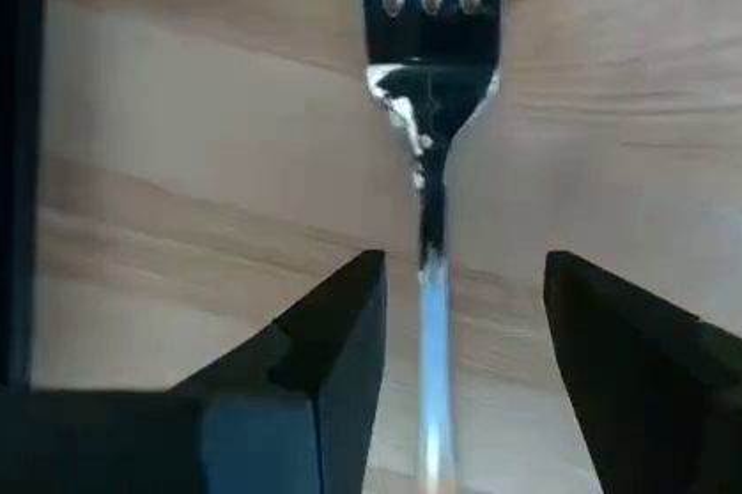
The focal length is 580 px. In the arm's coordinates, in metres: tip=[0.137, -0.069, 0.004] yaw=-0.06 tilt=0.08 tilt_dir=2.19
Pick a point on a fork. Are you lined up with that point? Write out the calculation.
Fork: at (431, 68)
Going straight down, the gripper lands at: (473, 249)
Offset right in the image ≈ -0.008 m
Offset up in the image ≈ 0.039 m
Image right, in the arm's axes = (cos(yaw), sin(yaw)) = (cos(-0.06), sin(-0.06)) = (0.998, -0.060)
Image up, in the arm's axes = (-sin(yaw), cos(yaw)) = (0.060, 0.998)
Move = offset right × image right + offset up × image up = -0.008 × (0.998, -0.060) + 0.039 × (0.060, 0.998) = (-0.006, 0.039) m
New position = tip + move = (0.137, -0.069) + (-0.006, 0.039) = (0.131, -0.030) m
Distance to move = √((-0.006)² + 0.039²) = 0.039 m
Lined up (within 0.02 m)? 0.039 ≥ 0.02, so no
